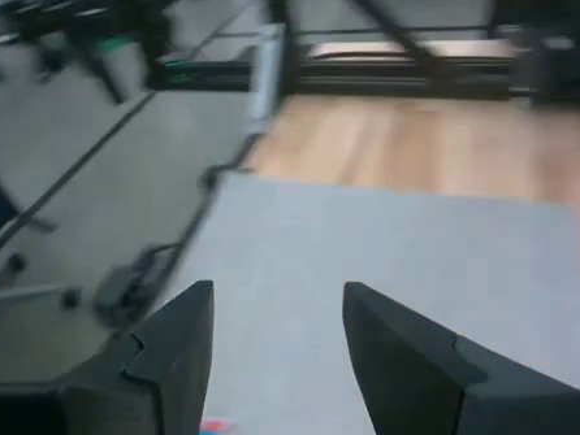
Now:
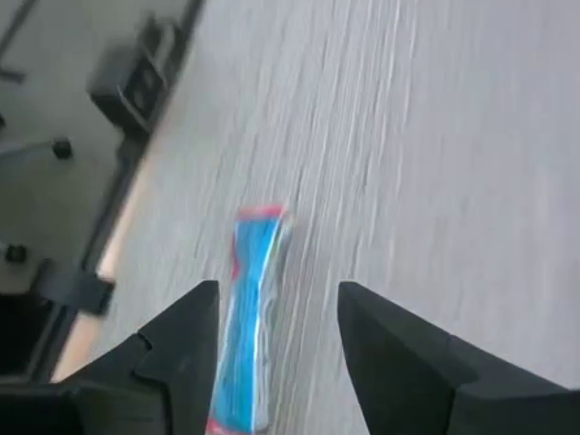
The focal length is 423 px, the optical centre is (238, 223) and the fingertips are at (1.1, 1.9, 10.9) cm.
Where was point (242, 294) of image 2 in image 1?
out of view
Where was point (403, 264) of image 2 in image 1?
out of view
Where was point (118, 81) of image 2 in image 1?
[114, 293]
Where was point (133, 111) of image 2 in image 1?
[122, 317]
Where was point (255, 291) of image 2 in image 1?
out of view
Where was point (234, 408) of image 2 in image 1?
out of view
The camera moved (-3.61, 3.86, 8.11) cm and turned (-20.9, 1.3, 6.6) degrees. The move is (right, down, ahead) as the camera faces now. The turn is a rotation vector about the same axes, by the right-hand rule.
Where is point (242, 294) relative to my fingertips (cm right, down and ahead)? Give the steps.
Same point in image 1: out of view, so can't triangulate
Depth by eye ≈ 23.8 cm
Right of the camera = (x - centre x) × depth / focal length = (242 - 238) × 23.8 / 423 = 0.2 cm
Down from the camera = (y - centre y) × depth / focal length = (294 - 223) × 23.8 / 423 = 4.0 cm
From the fingertips = (right, down, depth) - fingertips = (0.2, 4.0, 23.8) - (1.1, 1.9, 10.9) = (-0.9, 2.1, 12.9) cm
Between the fingers? no
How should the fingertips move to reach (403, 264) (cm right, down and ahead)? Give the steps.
Same point in image 1: out of view, so can't triangulate
Depth by eye ≈ 24.4 cm
Right of the camera = (x - centre x) × depth / focal length = (403 - 238) × 24.4 / 423 = 9.5 cm
Down from the camera = (y - centre y) × depth / focal length = (264 - 223) × 24.4 / 423 = 2.4 cm
From the fingertips = (right, down, depth) - fingertips = (9.5, 2.4, 24.4) - (1.1, 1.9, 10.9) = (8.4, 0.5, 13.5) cm
Between the fingers? no
